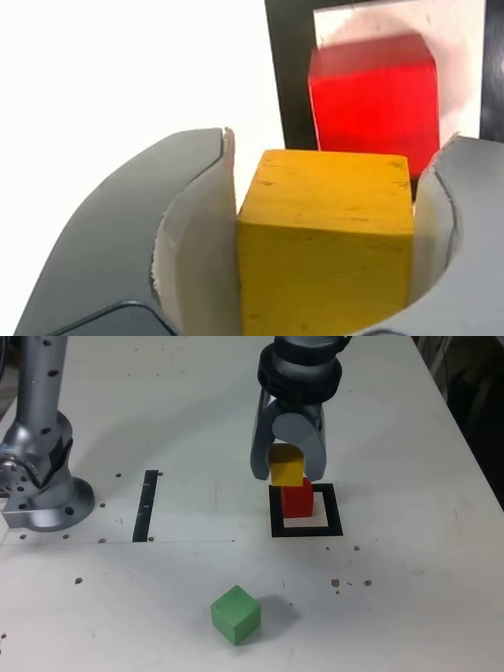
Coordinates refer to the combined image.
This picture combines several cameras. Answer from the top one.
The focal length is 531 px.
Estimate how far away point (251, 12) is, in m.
0.206
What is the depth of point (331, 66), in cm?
18.2
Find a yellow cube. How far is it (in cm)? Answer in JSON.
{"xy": [325, 242], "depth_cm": 11.5}
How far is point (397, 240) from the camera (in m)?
0.111
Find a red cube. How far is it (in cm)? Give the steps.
Location: (374, 102)
Opposite edges: (315, 119), (438, 101)
Apparent size = sqrt((438 - 315)**2 + (119 - 101)**2) = 124 px
Physical size ~ 4.0 cm
Depth = focal length * physical size / apparent size = 531 * 4.0 / 124 = 17.1 cm
